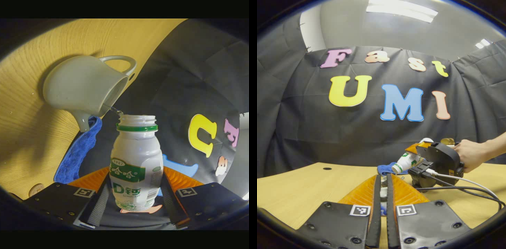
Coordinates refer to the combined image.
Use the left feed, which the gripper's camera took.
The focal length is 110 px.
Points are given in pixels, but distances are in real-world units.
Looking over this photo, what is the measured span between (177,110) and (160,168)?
0.550 metres

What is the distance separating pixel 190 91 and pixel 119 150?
2.161ft

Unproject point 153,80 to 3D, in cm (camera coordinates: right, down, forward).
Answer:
(16.5, -30.0, 55.4)

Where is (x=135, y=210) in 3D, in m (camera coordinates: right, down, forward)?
(0.014, 0.133, 0.093)

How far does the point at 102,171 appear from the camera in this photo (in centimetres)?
12.0

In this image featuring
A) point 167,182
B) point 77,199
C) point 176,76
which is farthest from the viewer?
point 176,76

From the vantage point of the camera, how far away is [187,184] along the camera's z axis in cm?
7.5

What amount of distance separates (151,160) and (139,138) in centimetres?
2.6

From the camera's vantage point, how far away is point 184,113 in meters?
0.546

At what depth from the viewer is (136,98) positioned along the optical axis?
22.63 inches

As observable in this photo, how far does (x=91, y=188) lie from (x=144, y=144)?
7.2cm

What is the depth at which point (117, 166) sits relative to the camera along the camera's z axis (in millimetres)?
95

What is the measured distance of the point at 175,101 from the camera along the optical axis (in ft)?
1.803

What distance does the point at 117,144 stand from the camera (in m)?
0.101

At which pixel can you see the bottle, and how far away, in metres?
[136,162], 0.088 metres

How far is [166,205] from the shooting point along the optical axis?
6.9cm

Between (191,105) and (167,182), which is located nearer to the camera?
(167,182)

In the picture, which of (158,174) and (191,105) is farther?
(191,105)
